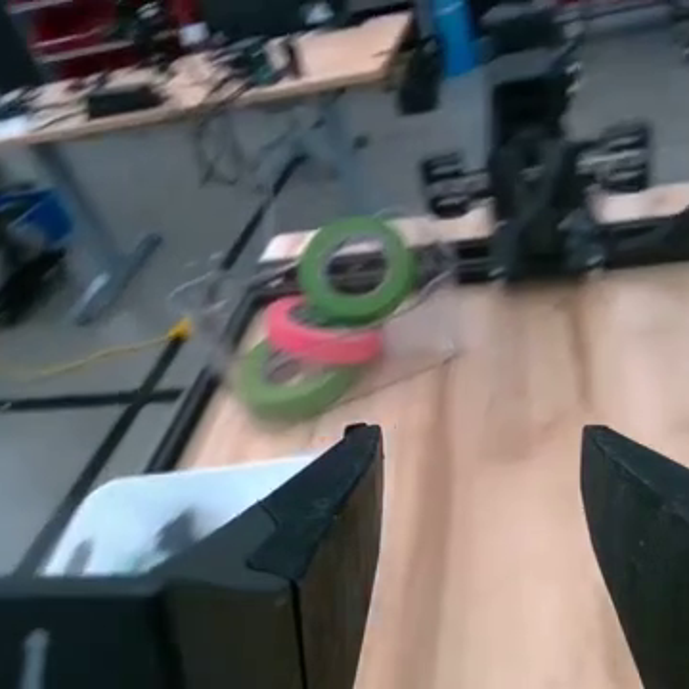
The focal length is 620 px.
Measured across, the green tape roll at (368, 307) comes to 12.6 cm.
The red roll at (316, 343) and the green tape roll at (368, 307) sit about 6.6 cm from each other.
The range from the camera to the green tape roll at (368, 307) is 63.1 cm.
